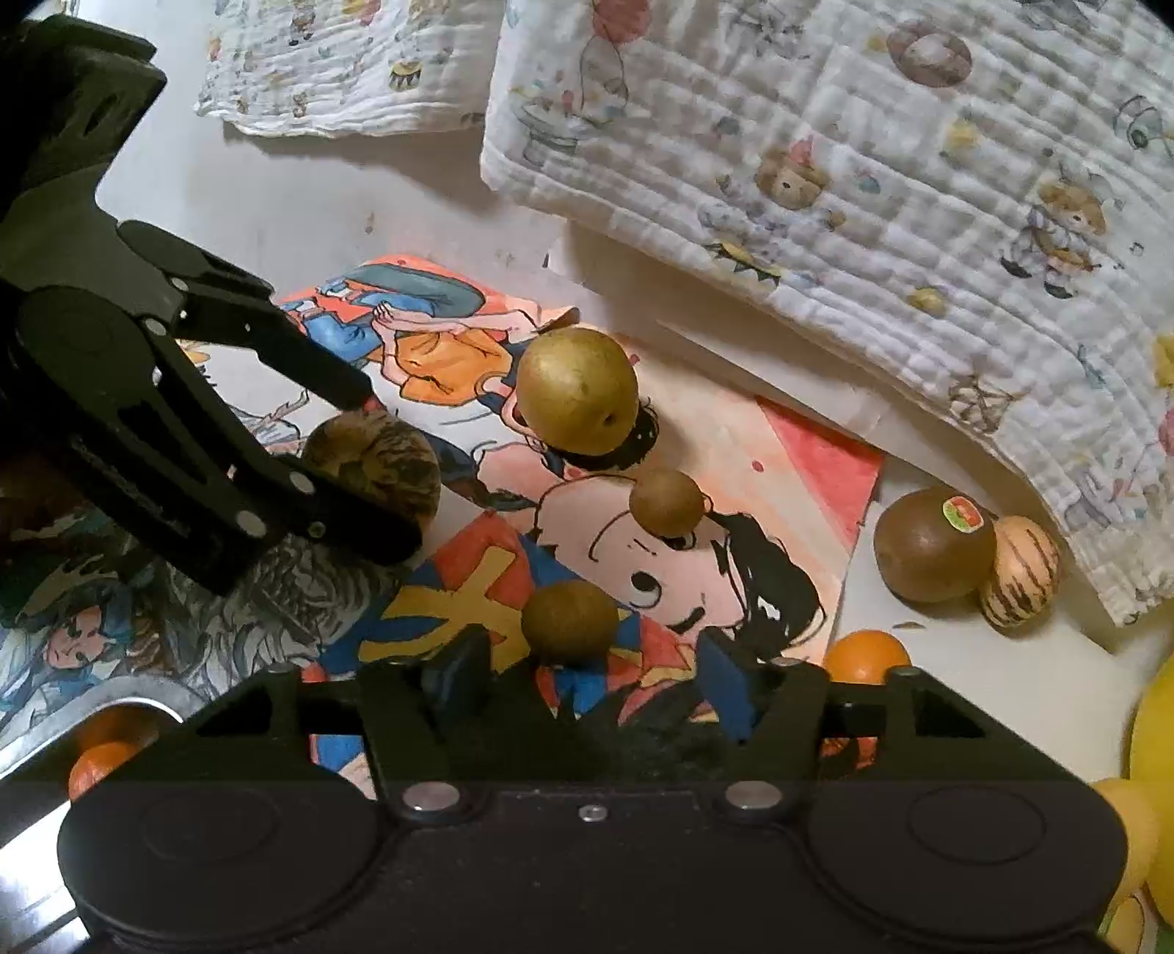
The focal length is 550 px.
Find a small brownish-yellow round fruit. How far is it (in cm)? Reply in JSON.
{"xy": [569, 621], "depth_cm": 16.1}
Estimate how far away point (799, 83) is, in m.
0.167
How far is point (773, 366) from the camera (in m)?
0.256
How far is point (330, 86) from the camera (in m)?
0.305
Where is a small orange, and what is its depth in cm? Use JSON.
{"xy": [866, 654], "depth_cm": 16.0}
